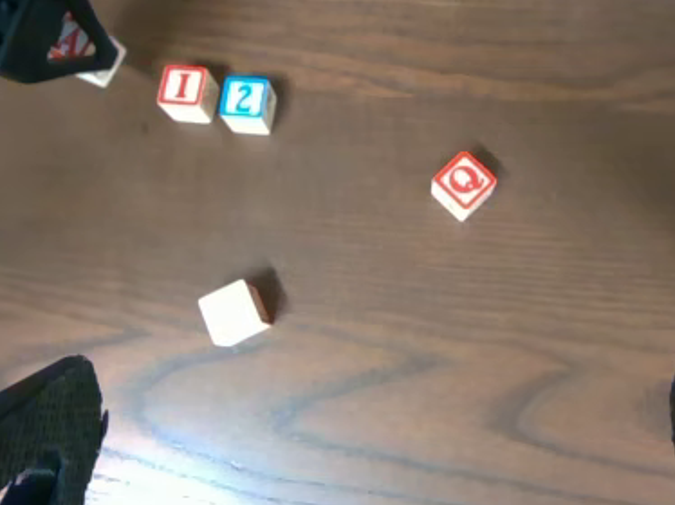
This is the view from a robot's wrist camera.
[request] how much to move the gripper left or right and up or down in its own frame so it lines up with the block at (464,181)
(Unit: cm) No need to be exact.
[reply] It's 5 centimetres to the right and 8 centimetres down.
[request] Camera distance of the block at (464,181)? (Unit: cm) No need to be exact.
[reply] I'd estimate 37 centimetres.
